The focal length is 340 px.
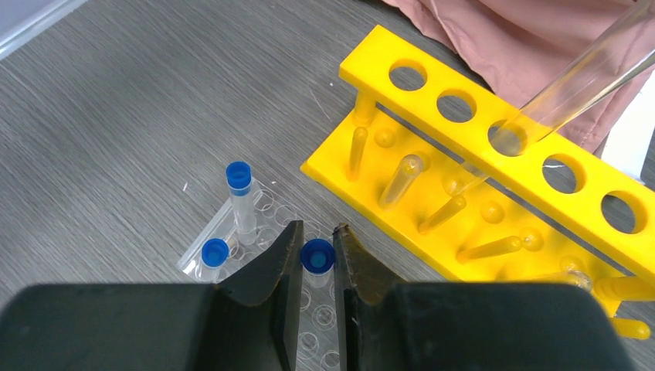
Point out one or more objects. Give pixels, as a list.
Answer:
- long glass tube (572, 77)
- small clear blue-capped tube (317, 256)
- clear well tray (263, 207)
- yellow tube rack (494, 178)

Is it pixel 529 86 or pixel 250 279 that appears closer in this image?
pixel 250 279

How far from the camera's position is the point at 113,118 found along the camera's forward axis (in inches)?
11.06

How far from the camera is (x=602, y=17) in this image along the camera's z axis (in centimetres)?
22.7

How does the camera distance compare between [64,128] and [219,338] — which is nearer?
[219,338]

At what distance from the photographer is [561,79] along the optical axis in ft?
0.461

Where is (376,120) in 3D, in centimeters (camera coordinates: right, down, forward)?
(4.2, -5.4, 26.3)

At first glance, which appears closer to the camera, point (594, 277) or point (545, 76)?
point (594, 277)

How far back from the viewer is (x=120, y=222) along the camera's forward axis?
0.829 feet

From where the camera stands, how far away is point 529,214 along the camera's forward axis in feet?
0.783

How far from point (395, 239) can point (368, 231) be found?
20mm

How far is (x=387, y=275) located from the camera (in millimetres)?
88

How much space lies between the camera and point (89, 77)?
29.4cm

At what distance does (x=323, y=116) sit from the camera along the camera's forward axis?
0.281 metres

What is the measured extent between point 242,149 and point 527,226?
0.728 feet

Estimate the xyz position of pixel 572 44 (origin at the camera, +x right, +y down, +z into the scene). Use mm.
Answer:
(188, -109, 249)

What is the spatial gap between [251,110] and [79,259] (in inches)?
6.78

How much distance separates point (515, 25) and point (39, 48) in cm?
42.9
